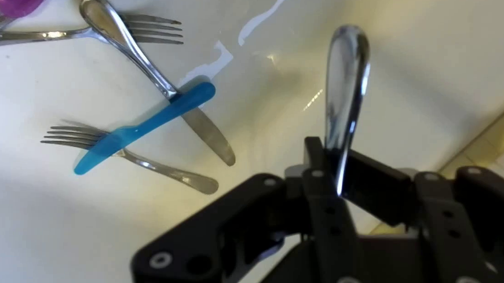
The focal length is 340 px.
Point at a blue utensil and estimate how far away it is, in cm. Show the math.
Location: (126, 134)
Edge pixels: (76, 165), (213, 84)
Size in pixels = √((213 - 76)² + (165 - 84)²) = 159 px
Real size ≈ 16.7 cm
Depth = focal length × real size / size in pixels = 340 × 16.7 / 159 = 35.7 cm
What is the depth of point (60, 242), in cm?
34.7
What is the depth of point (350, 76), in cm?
14.0
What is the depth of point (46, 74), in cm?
30.1
